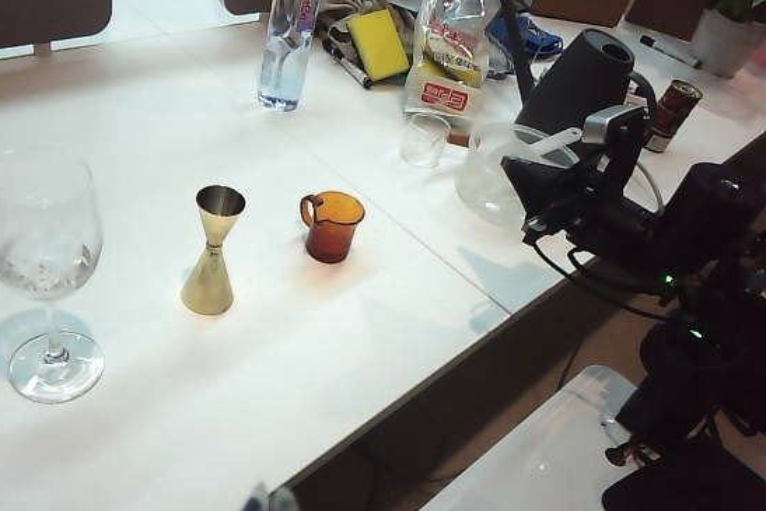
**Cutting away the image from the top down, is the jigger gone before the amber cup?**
no

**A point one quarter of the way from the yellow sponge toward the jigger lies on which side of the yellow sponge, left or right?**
left

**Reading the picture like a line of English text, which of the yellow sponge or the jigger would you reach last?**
the yellow sponge

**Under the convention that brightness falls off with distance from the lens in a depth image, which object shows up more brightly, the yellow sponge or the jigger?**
the jigger

